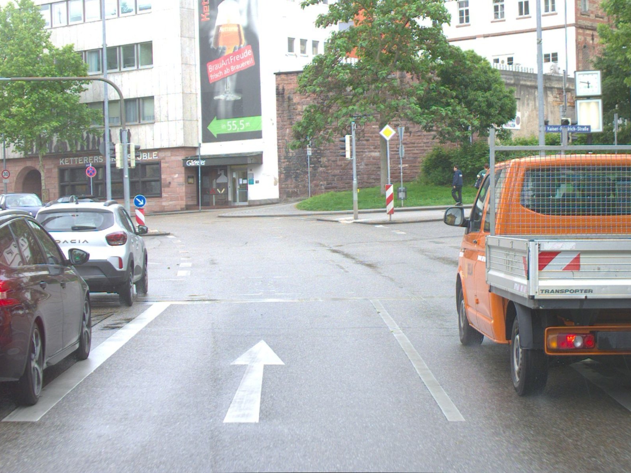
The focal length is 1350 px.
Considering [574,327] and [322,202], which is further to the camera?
[322,202]

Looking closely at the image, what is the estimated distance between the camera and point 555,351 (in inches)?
379

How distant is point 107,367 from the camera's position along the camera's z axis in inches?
484

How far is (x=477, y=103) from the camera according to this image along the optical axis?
2535 inches

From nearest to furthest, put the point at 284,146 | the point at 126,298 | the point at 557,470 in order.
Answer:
the point at 557,470
the point at 126,298
the point at 284,146

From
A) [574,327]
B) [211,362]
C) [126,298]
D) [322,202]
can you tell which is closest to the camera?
[574,327]

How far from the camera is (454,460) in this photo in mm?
8216

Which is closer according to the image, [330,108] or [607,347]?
[607,347]

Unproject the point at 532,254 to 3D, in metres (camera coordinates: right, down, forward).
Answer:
(1.50, 0.12, 9.32)

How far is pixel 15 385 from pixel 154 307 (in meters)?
9.78

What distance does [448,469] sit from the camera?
7968mm

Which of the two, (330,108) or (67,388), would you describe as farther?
(330,108)

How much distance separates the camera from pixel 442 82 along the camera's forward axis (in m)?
61.8

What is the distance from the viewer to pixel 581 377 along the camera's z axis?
964 cm

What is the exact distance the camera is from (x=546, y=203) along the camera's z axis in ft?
36.6

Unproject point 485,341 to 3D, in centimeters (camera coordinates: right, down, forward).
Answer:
(169, 104, 1340)

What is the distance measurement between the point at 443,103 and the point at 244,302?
46280 millimetres

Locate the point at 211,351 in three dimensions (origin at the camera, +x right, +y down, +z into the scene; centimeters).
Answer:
(-104, 114, 1349)

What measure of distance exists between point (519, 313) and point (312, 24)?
6866cm

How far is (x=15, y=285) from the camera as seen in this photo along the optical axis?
9.46 meters

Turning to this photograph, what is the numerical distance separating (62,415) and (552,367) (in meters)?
3.51

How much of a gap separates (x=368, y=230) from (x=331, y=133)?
65.1 feet

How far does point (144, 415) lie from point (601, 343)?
334 centimetres
